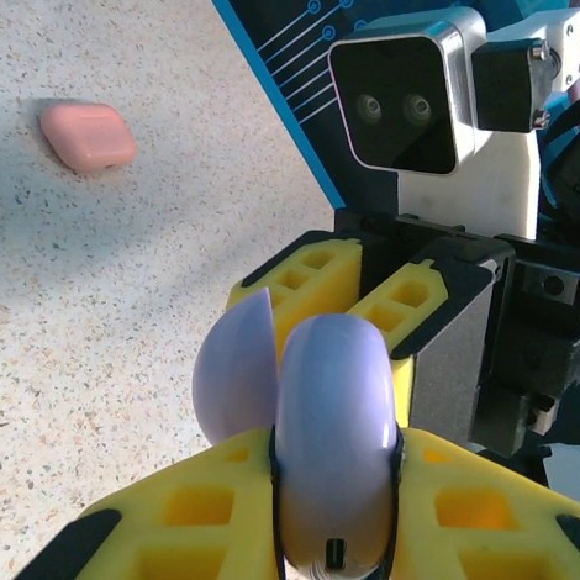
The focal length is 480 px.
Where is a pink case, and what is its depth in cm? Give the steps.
Position in the image: (89, 136)
Endpoints: (49, 143), (125, 126)
Apparent size = sqrt((125 - 49)**2 + (143 - 126)**2) = 78 px
Real size ~ 5.2 cm
Depth = focal length * real size / apparent size = 480 * 5.2 / 78 = 32.0 cm
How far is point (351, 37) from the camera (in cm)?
13.9
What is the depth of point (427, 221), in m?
0.178
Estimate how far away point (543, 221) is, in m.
0.206
